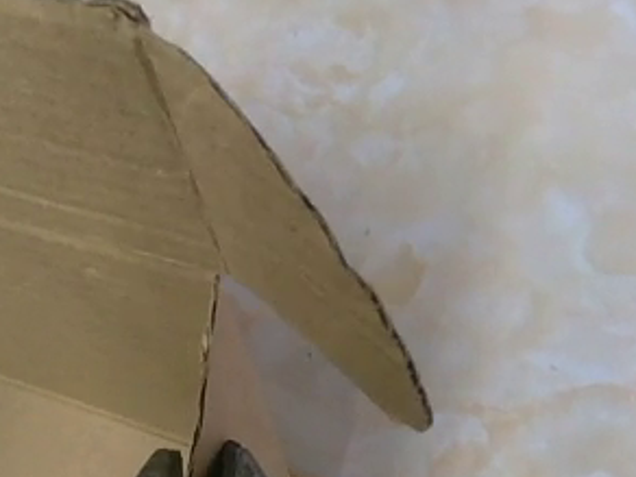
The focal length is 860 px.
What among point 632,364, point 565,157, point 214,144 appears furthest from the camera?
point 565,157

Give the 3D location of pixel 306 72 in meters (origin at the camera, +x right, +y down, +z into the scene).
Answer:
(-0.005, -0.056, 0.304)

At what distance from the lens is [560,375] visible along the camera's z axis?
25.4 centimetres

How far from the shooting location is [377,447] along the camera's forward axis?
25.7 centimetres

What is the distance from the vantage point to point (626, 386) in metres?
0.249

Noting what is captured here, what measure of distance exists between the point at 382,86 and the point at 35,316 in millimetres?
162

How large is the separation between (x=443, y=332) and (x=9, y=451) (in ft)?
0.473

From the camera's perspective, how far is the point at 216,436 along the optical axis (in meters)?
0.136

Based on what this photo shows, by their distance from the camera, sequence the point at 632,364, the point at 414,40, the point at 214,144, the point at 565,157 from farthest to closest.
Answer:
the point at 414,40 → the point at 565,157 → the point at 632,364 → the point at 214,144

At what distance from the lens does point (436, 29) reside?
0.298 metres

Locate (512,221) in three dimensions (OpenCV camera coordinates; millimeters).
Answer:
(59, -5, 272)

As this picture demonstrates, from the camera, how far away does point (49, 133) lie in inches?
4.18

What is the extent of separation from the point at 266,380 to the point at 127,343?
111 millimetres

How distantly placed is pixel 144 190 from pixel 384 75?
19.6cm

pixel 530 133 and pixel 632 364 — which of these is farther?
pixel 530 133

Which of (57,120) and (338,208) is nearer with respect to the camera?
(57,120)

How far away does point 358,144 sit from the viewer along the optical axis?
29.1cm

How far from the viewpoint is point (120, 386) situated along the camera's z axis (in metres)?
0.190

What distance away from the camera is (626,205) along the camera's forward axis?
266mm

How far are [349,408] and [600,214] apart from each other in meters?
0.094

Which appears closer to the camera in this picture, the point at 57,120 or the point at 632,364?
the point at 57,120

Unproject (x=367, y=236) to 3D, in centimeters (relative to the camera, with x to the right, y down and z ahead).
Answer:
(1.5, 0.0, 28.0)

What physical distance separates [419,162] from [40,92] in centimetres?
19.7
